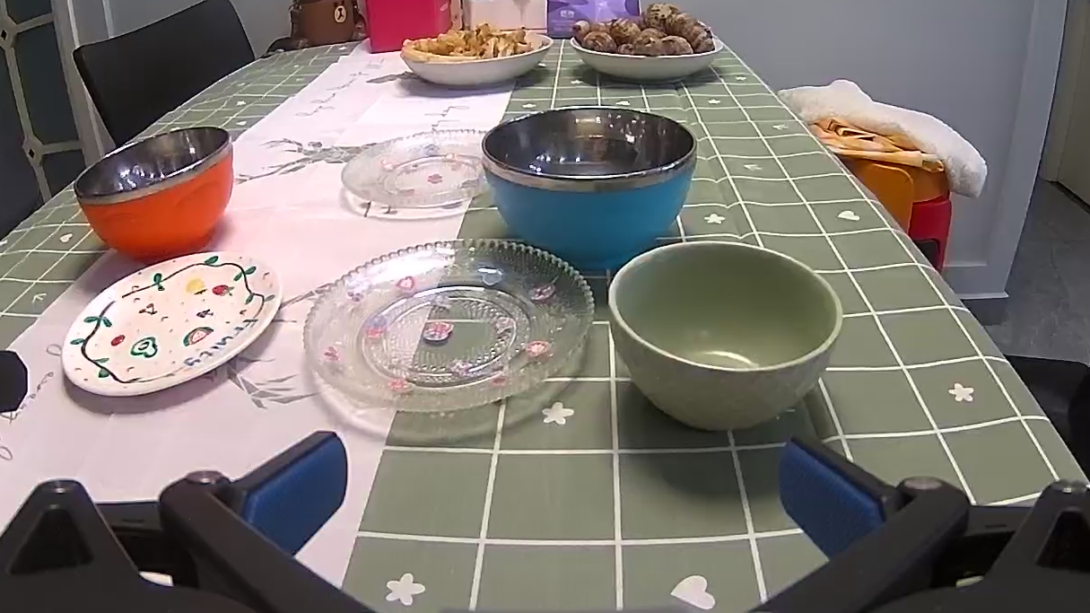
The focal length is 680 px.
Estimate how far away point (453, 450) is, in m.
0.281
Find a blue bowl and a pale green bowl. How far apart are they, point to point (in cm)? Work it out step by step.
Blue bowl: at (588, 187), depth ≈ 35.2 cm
Pale green bowl: at (722, 332), depth ≈ 32.1 cm
Difference in the image plane ≈ 9.8 cm
Depth difference = 35.2 - 32.1 = 3.1 cm
Total distance = √(difference in the image plane² + depth difference²) = √(9.8² + 3.1²) = 10.3 cm
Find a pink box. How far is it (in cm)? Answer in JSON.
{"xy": [404, 8], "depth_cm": 97.7}
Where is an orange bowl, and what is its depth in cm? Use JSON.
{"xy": [154, 198], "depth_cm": 38.7}
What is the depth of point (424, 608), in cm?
21.2
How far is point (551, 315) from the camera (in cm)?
35.8
